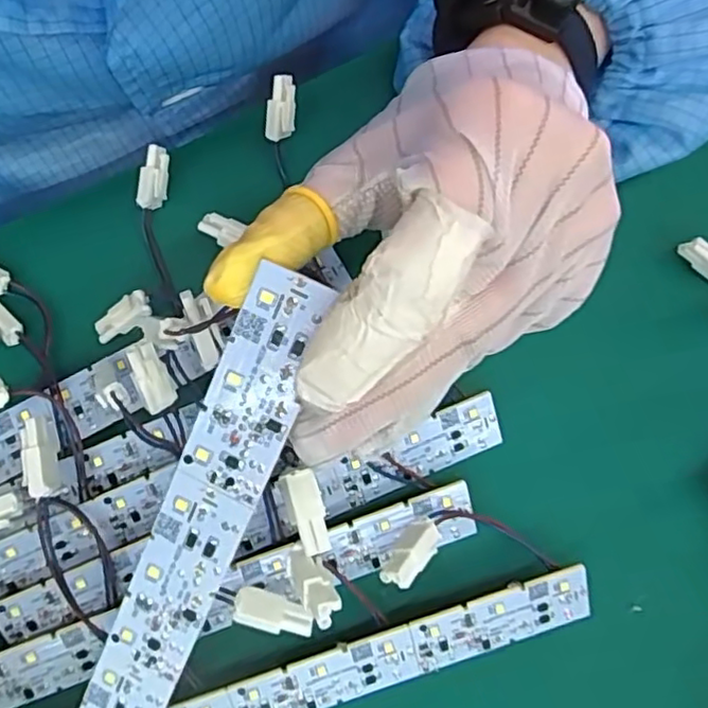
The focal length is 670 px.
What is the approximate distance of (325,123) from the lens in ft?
0.978

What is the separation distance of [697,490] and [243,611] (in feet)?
0.583

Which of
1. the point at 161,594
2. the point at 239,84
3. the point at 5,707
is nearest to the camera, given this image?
the point at 161,594

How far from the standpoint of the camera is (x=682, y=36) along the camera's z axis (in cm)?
23.8

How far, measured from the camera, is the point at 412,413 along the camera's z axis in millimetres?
183

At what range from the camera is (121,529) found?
24.4 centimetres

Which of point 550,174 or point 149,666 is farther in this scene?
point 149,666

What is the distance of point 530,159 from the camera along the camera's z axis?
0.149m

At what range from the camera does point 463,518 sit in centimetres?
26.0

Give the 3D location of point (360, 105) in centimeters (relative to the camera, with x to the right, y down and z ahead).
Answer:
(0.3, -11.4, 29.7)

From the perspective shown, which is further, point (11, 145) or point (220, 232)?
point (11, 145)

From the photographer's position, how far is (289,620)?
226 mm

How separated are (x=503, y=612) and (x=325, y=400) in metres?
0.129

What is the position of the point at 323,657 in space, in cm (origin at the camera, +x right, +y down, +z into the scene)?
(-1.2, 10.1, 23.9)

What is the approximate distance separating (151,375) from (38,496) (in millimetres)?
60

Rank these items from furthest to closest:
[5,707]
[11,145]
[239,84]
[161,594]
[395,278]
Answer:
[239,84] > [11,145] > [5,707] > [161,594] > [395,278]

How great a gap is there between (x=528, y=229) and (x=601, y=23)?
13.9 cm

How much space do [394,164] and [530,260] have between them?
4.0 cm

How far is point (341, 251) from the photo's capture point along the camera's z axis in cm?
18.8

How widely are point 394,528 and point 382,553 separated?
11 mm

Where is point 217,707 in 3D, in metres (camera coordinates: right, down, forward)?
(-0.047, 0.116, 0.234)

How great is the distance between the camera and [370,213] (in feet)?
0.585
